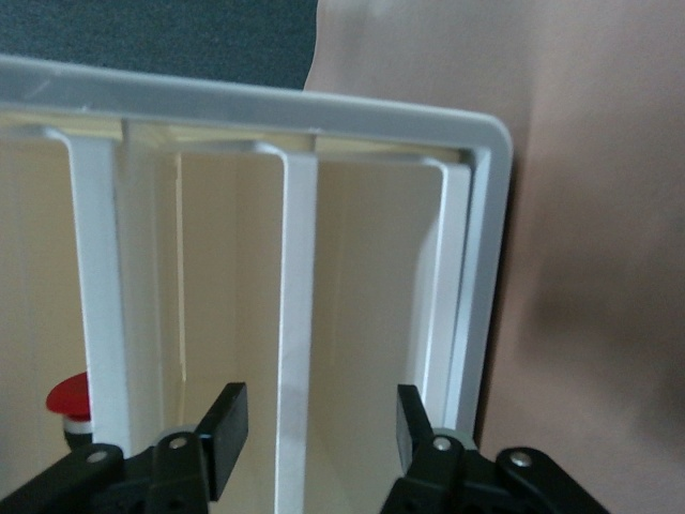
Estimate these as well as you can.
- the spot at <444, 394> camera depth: 0.192 m
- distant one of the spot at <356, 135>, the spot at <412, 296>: the spot at <412, 296>
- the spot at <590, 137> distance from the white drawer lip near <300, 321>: 0.121 m
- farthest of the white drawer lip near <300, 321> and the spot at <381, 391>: the spot at <381, 391>
